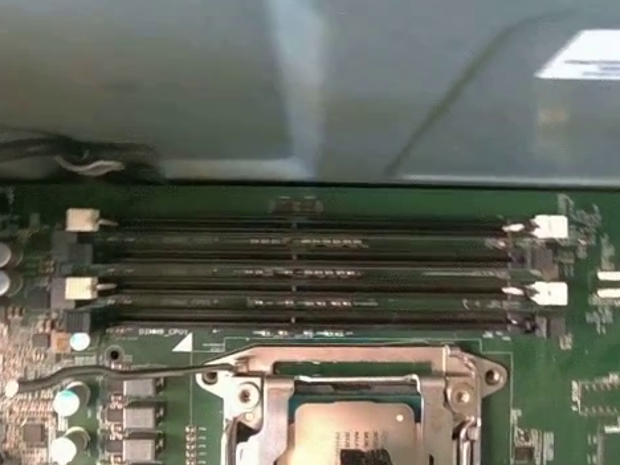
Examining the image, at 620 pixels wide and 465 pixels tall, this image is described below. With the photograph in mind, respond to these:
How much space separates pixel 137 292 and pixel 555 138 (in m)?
0.131

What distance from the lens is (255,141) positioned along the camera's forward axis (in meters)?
0.142

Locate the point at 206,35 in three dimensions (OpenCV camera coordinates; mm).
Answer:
(-15, -28, 75)

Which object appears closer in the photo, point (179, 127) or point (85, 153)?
point (179, 127)

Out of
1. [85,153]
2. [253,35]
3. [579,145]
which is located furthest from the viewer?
[85,153]

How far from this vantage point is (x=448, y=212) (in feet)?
0.571

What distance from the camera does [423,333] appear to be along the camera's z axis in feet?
0.562

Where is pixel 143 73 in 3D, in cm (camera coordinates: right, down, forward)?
(-2.9, -2.7, 9.2)

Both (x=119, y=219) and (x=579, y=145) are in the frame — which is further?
(x=119, y=219)

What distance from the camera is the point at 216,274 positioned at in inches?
6.81

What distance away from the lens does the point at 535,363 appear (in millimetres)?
172

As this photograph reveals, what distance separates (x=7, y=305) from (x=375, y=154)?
131mm

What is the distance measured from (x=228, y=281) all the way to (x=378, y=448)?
0.071 m

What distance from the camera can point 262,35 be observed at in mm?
73

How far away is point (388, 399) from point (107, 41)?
13.1cm

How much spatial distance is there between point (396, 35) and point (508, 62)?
0.018m

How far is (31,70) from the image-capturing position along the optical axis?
93mm

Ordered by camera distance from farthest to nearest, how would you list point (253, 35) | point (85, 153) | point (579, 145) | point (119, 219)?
point (119, 219), point (85, 153), point (579, 145), point (253, 35)

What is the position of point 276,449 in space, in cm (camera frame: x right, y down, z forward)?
(-1.1, 6.8, 16.1)

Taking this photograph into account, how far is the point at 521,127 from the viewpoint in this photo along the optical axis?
0.355 ft

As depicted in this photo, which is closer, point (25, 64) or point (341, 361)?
point (25, 64)

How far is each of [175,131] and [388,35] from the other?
0.264 feet

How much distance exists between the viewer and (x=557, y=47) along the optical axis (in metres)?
0.067
